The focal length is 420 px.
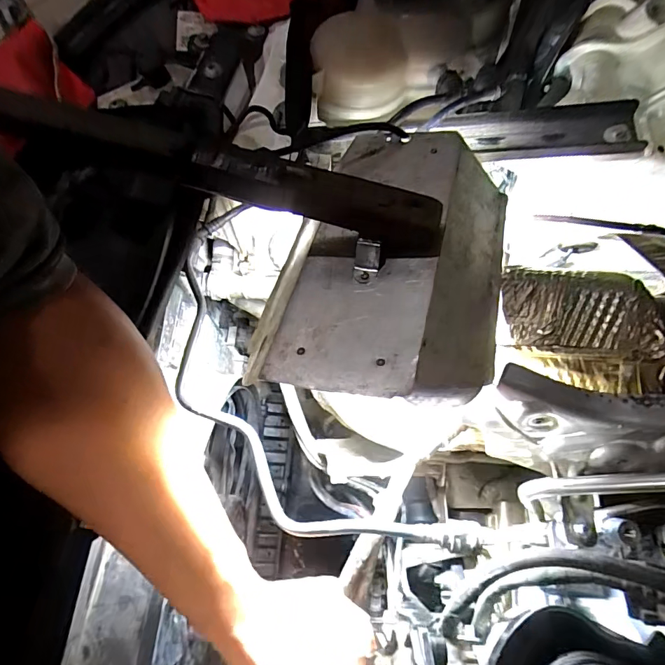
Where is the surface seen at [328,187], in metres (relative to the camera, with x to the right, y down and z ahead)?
(-0.002, -0.094, 0.275)

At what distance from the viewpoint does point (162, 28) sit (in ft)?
1.586

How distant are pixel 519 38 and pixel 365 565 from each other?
0.512 metres

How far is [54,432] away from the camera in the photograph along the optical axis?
0.212 meters

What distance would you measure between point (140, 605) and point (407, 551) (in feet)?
0.656

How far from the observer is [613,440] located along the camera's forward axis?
237 millimetres

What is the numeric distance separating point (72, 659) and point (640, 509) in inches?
15.39

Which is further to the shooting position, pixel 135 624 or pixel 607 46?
pixel 607 46

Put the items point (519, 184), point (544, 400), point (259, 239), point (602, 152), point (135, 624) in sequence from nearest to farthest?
1. point (544, 400)
2. point (135, 624)
3. point (602, 152)
4. point (519, 184)
5. point (259, 239)

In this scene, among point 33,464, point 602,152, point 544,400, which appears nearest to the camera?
point 33,464

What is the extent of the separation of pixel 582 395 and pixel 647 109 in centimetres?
31.0

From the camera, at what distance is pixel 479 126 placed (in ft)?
1.327

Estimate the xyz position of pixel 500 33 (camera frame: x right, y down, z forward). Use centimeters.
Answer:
(18.1, -32.1, 45.4)

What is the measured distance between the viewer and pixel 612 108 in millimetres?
382

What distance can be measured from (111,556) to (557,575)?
0.984 ft

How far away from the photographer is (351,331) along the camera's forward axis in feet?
0.832

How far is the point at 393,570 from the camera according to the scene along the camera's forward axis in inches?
12.89

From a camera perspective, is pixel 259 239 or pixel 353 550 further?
pixel 259 239

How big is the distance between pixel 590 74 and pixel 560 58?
0.034m

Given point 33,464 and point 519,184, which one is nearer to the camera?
point 33,464

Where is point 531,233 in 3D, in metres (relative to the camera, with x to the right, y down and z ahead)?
(0.231, -0.115, 0.490)

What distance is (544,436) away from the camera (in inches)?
9.95

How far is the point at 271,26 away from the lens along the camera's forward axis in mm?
408
